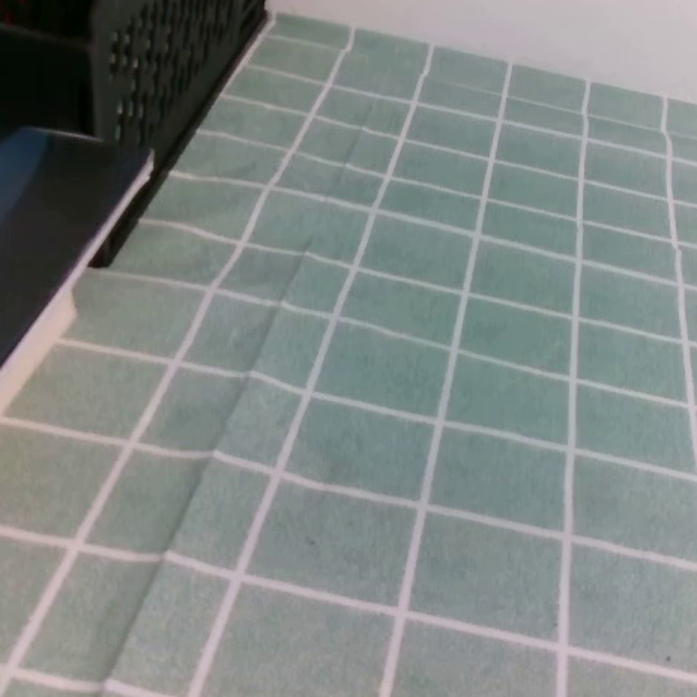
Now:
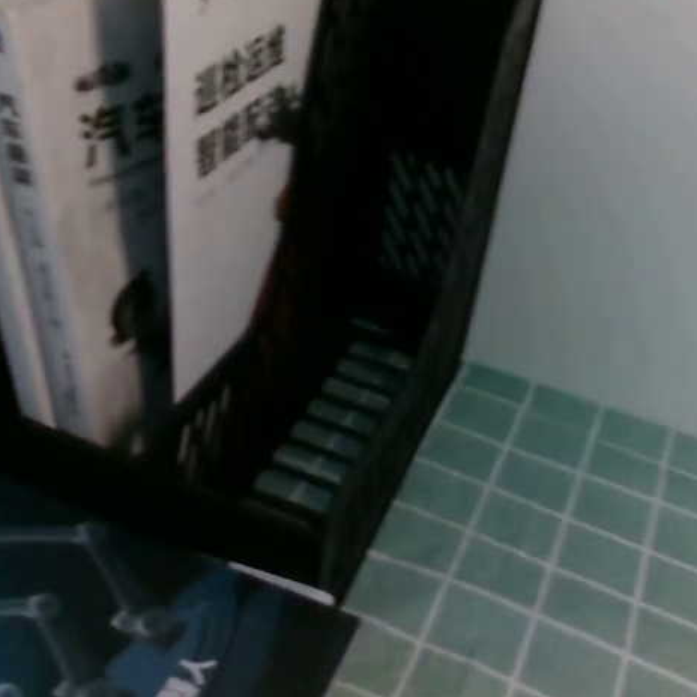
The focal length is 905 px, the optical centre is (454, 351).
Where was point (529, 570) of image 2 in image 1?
[365, 180]
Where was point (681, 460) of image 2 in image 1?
[522, 88]
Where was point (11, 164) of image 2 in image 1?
out of view
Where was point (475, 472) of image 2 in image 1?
[292, 105]
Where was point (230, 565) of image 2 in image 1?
out of view
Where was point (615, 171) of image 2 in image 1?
out of view
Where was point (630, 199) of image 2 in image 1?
out of view
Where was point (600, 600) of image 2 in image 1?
[446, 200]
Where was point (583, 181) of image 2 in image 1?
out of view
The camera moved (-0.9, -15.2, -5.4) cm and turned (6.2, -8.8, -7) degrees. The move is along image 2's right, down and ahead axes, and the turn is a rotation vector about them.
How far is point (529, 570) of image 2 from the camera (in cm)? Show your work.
In image 1: (365, 180)
Lens distortion: small
Corrected for the turn = (365, 180) rotated by (-6.2, 8.8, 7) degrees = (520, 279)
Parallax in y = 279 - 570 = -291 px
Pixels from centre = 279 - 351 = -72 px
Depth = (focal length * move down - pixels from centre * move ahead) / parallax = (905 * (-15.2) - (-72) * (-5.4)) / (-291) = (-13756 - 388.8) / (-291) = -14144.8 / (-291) = 48.6 cm
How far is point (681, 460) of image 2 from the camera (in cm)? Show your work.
In image 1: (522, 88)
Lens distortion: small
Corrected for the turn = (522, 88) rotated by (-6.2, 8.8, 7) degrees = (687, 205)
Parallax in y = 205 - 460 = -255 px
Pixels from centre = 205 - 351 = -146 px
Depth = (focal length * move down - pixels from centre * move ahead) / parallax = (905 * (-15.2) - (-146) * (-5.4)) / (-255) = (-13756 - 788.4) / (-255) = -14544.4 / (-255) = 57.0 cm
